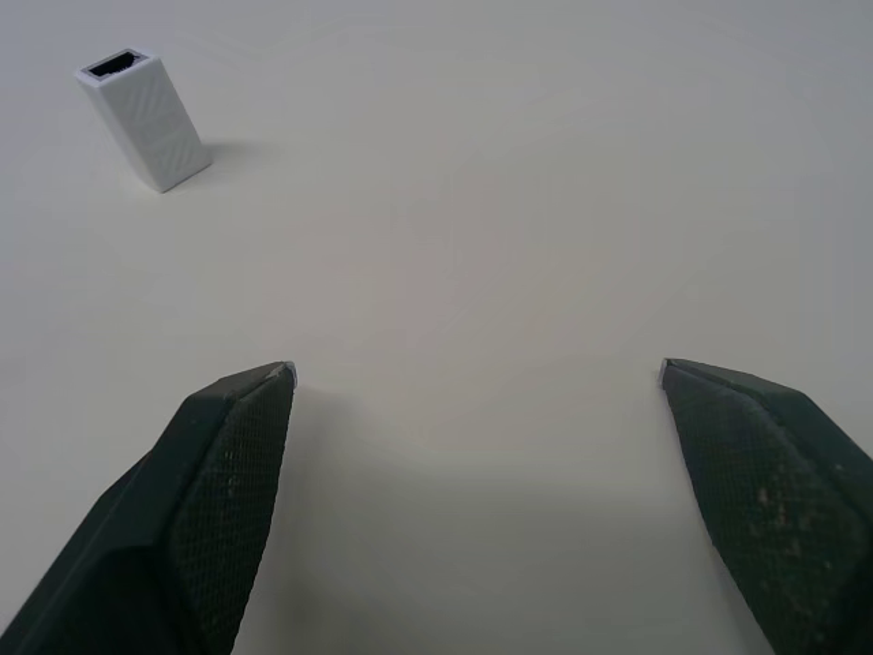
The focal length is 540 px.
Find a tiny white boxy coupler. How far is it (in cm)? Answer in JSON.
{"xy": [143, 119], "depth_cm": 14.3}
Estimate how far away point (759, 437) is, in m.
0.070
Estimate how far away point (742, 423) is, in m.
0.074
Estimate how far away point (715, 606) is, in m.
0.083
